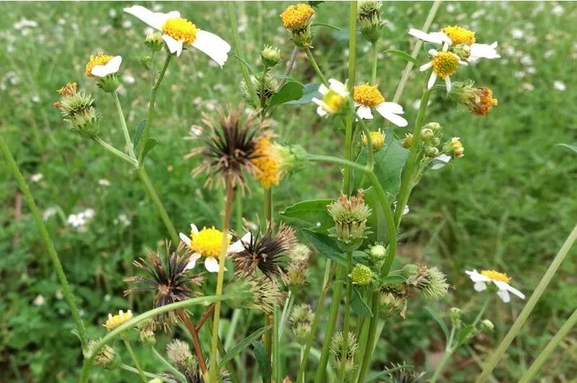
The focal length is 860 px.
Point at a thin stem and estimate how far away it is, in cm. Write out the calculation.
Position in the image: (411, 160)
Opposite edges: (396, 226), (426, 89)
Size in pixels = sqrt((426 - 396)**2 + (226 - 89)**2) = 140 px
Real size ~ 3.5 cm
Distance = focal length * real size / size in pixels = 860 * 3.5 / 140 = 21.5 cm
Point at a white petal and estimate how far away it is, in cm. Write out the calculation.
Position in the image: (151, 16)
Opposite edges: (124, 10), (179, 17)
Size in pixels = sqrt((179 - 124)**2 + (17 - 10)**2) = 55 px
Real size ~ 1.4 cm
Distance = focal length * real size / size in pixels = 860 * 1.4 / 55 = 21.9 cm
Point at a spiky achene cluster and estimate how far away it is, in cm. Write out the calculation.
Position in the image: (165, 280)
Opposite edges: (166, 244), (166, 328)
Size in pixels = 328 - 244 = 84 px
Real size ~ 2.0 cm
Distance = focal length * real size / size in pixels = 860 * 2.0 / 84 = 20.5 cm
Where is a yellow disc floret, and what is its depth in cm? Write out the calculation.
Position in the image: (266, 163)
Opposite edges: (262, 137), (270, 187)
Size in pixels = sqrt((270 - 262)**2 + (187 - 137)**2) = 51 px
Real size ~ 1.1 cm
Distance = focal length * real size / size in pixels = 860 * 1.1 / 51 = 18.5 cm
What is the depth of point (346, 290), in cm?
22.1
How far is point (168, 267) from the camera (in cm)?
20.8
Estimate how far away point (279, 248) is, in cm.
21.2
